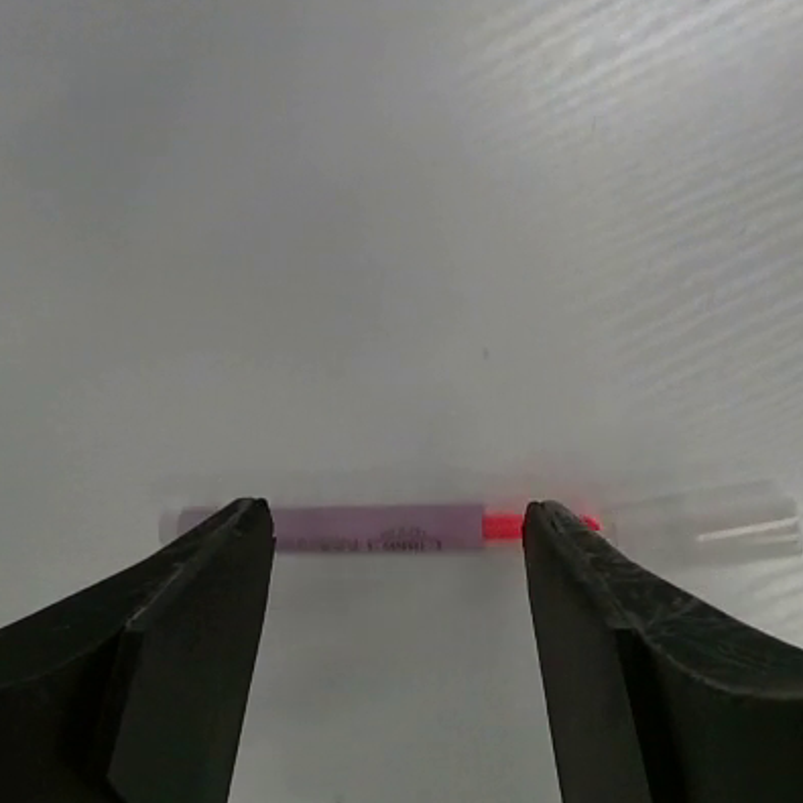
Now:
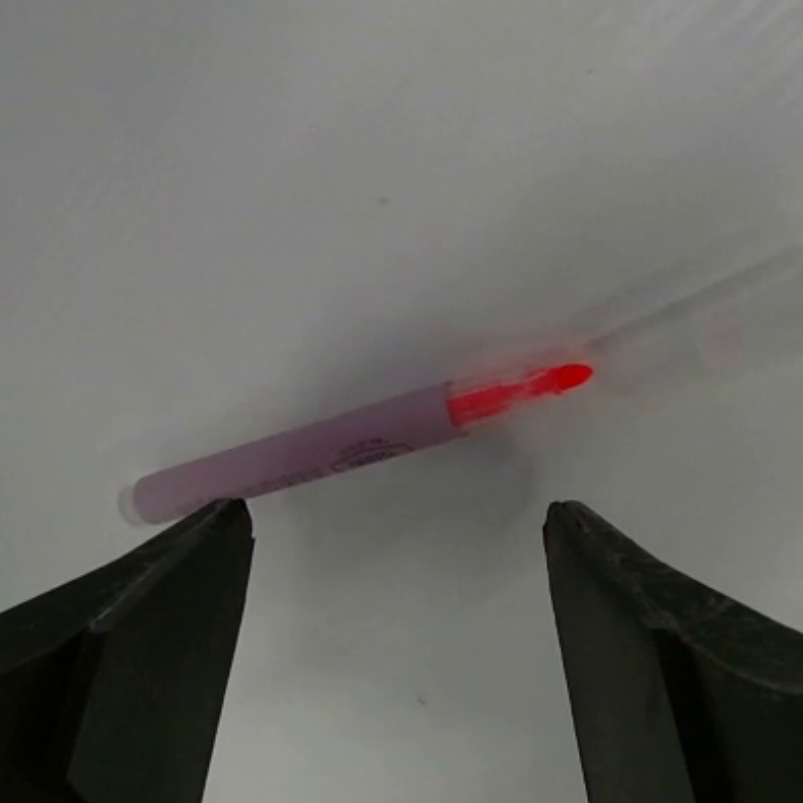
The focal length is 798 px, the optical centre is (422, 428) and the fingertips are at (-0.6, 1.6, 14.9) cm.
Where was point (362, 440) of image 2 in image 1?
[403, 526]
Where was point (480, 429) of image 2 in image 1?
[498, 551]
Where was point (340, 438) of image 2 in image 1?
[383, 521]
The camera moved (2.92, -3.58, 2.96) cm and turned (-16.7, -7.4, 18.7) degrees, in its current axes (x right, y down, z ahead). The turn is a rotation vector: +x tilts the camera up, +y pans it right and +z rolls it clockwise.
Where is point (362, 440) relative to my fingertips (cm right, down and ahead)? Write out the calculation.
Match in image 1: (403, 526)
Lens distortion: small
Without the rotation = (403, 526) rotated by (16.7, 7.4, -18.7) degrees = (500, 279)
Disparity in y = 279 - 440 = -161 px
Pixels from centre = 279 - 428 = -149 px
Depth = (focal length * move down - pixels from centre * move ahead) / disparity = (798 * (-3.58) - (-149) * 2.96) / (-161) = (-2856.84 - (-441.04)) / (-161) = -2415.8 / (-161) = 15.0 cm
Right of the camera = (x - centre x) * depth / focal length = (362 - 422) * 15.0 / 798 = -1.1 cm
Down from the camera = (y - centre y) * depth / focal length = (440 - 428) * 15.0 / 798 = 0.2 cm
From the fingertips = (right, down, depth) - fingertips = (-1.1, 0.2, 15.0) - (-0.6, 1.6, 14.9) = (-0.5, -1.4, 0.1) cm
Between the fingers? maybe
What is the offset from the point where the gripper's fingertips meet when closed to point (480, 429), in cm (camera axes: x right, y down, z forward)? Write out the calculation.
Match in image 1: (498, 551)
Lens distortion: small
Without the rotation = (498, 551) rotated by (16.7, 7.4, -18.7) degrees = (601, 272)
Disparity in y = 272 - 429 = -157 px
Pixels from centre = 272 - 428 = -156 px
Depth = (focal length * move down - pixels from centre * move ahead) / disparity = (798 * (-3.58) - (-156) * 2.96) / (-157) = (-2856.84 - (-461.76)) / (-157) = -2395.08 / (-157) = 15.3 cm
Right of the camera = (x - centre x) * depth / focal length = (480 - 422) * 15.3 / 798 = 1.1 cm
Down from the camera = (y - centre y) * depth / focal length = (429 - 428) * 15.3 / 798 = 0.0 cm
From the fingertips = (right, down, depth) - fingertips = (1.1, 0.0, 15.3) - (-0.6, 1.6, 14.9) = (1.7, -1.6, 0.4) cm
Between the fingers? maybe
